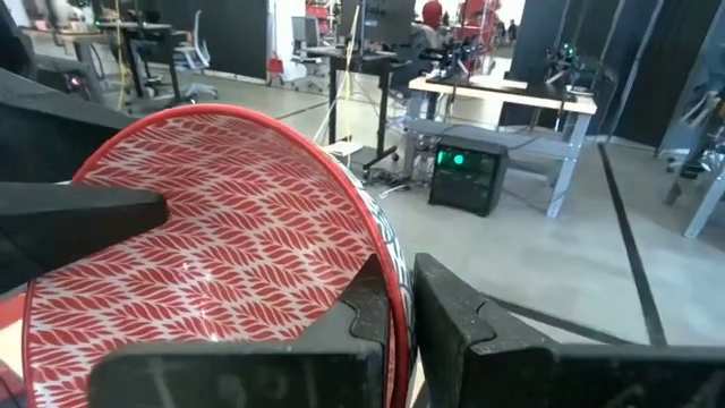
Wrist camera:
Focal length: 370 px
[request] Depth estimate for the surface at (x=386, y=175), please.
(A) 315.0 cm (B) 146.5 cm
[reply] (A) 315.0 cm
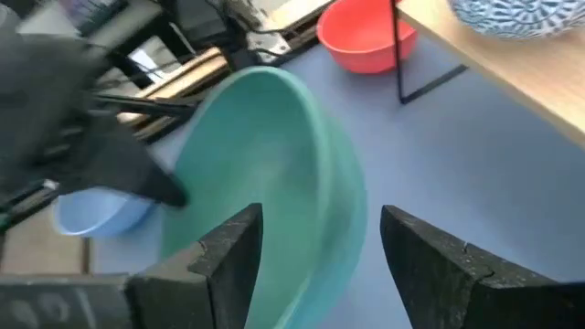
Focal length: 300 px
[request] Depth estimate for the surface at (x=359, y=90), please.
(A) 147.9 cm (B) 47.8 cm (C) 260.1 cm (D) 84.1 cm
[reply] (B) 47.8 cm
